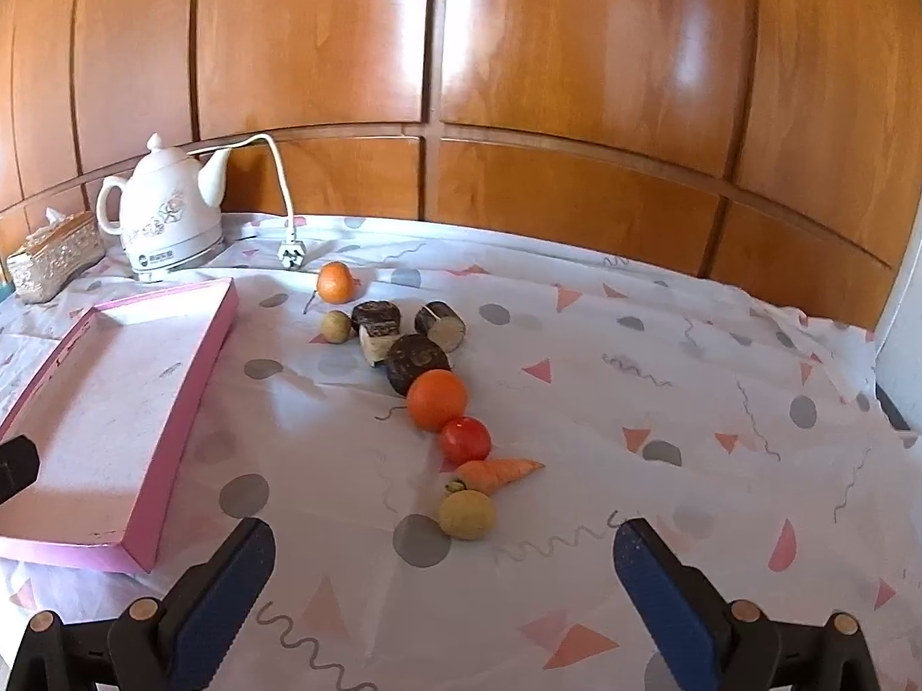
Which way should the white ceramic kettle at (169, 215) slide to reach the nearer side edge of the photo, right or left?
left

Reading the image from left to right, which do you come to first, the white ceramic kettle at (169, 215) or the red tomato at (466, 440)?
the white ceramic kettle

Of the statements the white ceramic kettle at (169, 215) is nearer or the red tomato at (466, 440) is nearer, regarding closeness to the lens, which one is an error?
the white ceramic kettle is nearer

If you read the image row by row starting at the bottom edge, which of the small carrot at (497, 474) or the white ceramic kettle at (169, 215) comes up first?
the small carrot

